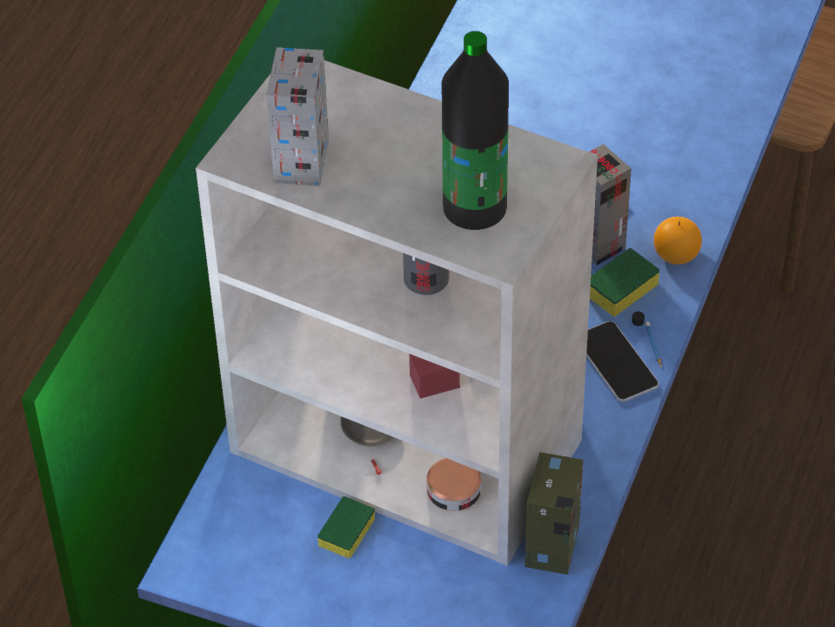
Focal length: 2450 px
Prompt: How much more distant than the box at (297, 116) is the sponge at (623, 281)? (Unit: m) No need to be exact.
Response: 0.8 metres.

Prompt: The surface at (138, 30) is how far from the camera? (Unit: m) No need to be exact.
Response: 5.9 metres.

Prompt: Tell me the distance between the pen at (653, 342) and the surface at (138, 30). (Unit: m) No need to be exact.
Response: 2.3 metres.

Prompt: What's the distance to the pen at (653, 342) from the camera position? (Unit: m) No need to be exact.
Response: 4.0 metres.

